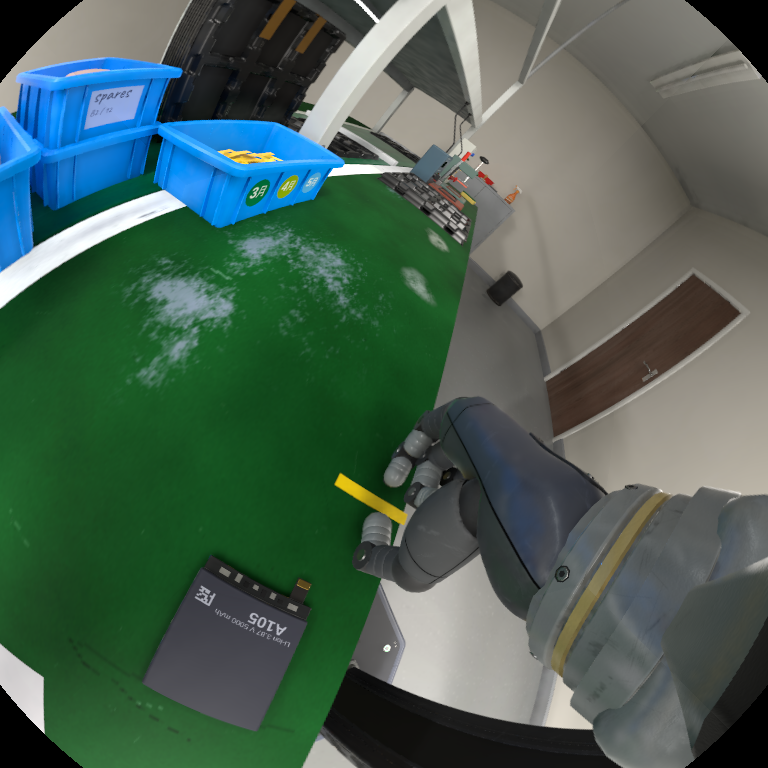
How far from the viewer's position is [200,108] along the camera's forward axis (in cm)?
23.1

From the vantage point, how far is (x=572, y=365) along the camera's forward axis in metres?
2.541

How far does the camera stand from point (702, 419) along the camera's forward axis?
3.397ft

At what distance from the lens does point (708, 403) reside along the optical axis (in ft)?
3.381

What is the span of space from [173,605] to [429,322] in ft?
1.126

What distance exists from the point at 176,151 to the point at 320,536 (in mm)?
344

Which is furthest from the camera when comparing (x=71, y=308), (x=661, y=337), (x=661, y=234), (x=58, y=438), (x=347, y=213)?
(x=661, y=234)

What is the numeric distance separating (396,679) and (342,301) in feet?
3.818

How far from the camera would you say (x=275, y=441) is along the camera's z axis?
0.532 feet

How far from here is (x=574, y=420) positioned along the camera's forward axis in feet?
6.979

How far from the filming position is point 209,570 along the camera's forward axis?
102 millimetres

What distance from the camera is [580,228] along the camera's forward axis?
2468 millimetres

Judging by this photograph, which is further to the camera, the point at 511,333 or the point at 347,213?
the point at 511,333

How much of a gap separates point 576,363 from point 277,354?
3.057 m

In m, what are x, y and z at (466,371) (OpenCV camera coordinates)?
(0.539, -0.082, 1.869)

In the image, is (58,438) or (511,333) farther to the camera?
(511,333)

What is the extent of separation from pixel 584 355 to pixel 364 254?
2.925m

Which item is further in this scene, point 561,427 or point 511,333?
point 511,333

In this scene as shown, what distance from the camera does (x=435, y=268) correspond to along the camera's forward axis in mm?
447

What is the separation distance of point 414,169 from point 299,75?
62.8 centimetres

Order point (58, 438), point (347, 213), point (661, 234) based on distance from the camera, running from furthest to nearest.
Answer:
point (661, 234), point (347, 213), point (58, 438)

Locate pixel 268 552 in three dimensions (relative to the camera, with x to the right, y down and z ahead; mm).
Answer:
(-60, 87, 126)

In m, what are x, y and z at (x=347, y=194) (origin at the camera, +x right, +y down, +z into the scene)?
(-0.062, -0.321, 0.424)
